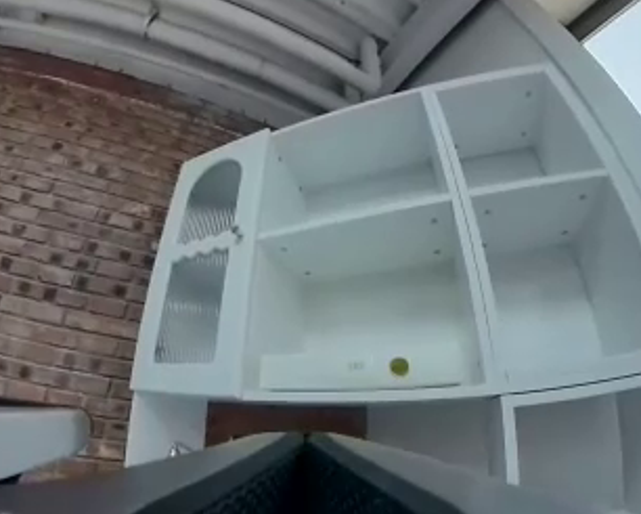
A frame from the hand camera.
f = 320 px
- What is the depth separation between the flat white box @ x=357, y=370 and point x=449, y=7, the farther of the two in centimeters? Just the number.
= 63.1
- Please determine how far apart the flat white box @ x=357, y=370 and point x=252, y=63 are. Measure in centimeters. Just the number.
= 122.1
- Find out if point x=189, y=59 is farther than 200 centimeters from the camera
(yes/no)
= no
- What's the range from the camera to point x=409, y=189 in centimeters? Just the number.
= 82.5
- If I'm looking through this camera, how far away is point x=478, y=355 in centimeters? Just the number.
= 40.2
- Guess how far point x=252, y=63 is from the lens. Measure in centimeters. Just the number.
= 115.0
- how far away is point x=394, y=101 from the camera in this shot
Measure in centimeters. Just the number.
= 67.1
